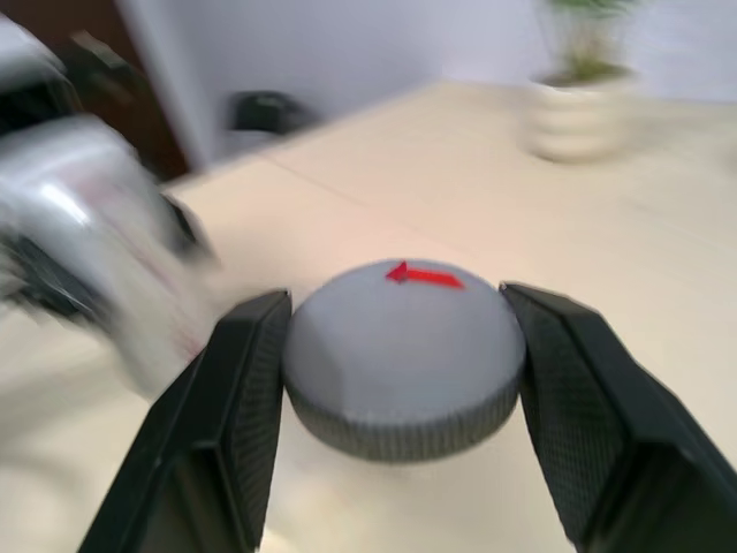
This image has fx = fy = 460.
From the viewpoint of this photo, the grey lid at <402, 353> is 0.08 metres away.
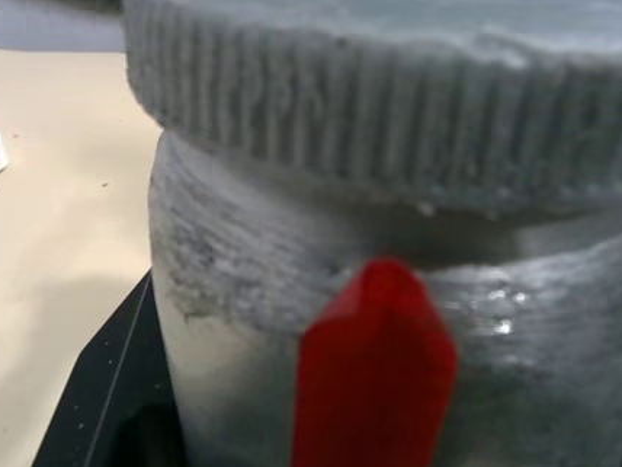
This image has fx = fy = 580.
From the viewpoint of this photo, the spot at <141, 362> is 0.06 metres away.
